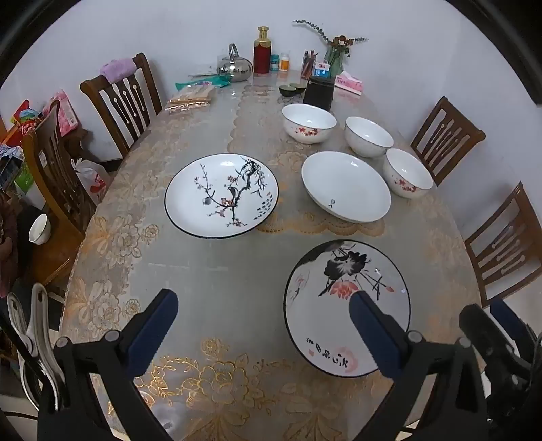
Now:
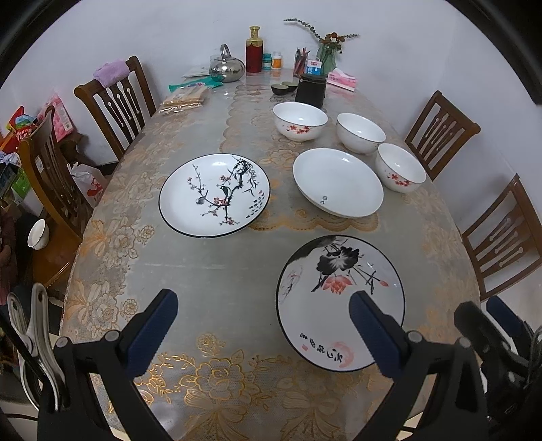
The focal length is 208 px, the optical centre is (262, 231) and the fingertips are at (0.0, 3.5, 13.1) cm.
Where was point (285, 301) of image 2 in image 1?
[292, 305]
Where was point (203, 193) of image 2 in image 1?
[210, 193]
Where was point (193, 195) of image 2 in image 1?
[200, 195]
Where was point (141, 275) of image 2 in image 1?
[144, 275]
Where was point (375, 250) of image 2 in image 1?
[382, 255]
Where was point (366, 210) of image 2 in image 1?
[374, 215]
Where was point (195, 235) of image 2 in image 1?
[201, 236]
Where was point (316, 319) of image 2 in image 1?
[322, 323]
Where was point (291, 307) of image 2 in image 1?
[298, 312]
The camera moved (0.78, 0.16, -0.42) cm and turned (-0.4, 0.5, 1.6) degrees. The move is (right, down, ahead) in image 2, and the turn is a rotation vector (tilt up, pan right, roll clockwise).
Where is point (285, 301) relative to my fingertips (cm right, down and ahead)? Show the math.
Match in image 1: (292, 305)
Lens distortion: small
Without the rotation = (292, 305) rotated by (0.4, -0.5, -1.6) degrees = (292, 302)
Shift in x = 292 - 285 = 7 px, too small to triangulate
Depth ≈ 23.6 cm
Right of the camera ≈ 2.7 cm
Down from the camera ≈ 8.3 cm
From the fingertips = (right, down, depth) - fingertips = (2.7, 8.3, 23.6) - (0.0, 3.5, 13.1) = (2.7, 4.8, 10.5) cm
Between the fingers? no
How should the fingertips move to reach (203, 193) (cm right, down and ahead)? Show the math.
Match in image 1: (210, 193)
Lens distortion: small
Without the rotation = (210, 193) rotated by (0.4, -0.5, -1.6) degrees = (207, 193)
Shift in x = 207 - 203 = 4 px, too small to triangulate
Depth ≈ 33.5 cm
Right of the camera ≈ -9.9 cm
Down from the camera ≈ -6.4 cm
From the fingertips = (right, down, depth) - fingertips = (-9.9, -6.4, 33.5) - (0.0, 3.5, 13.1) = (-9.9, -9.9, 20.4) cm
Between the fingers? no
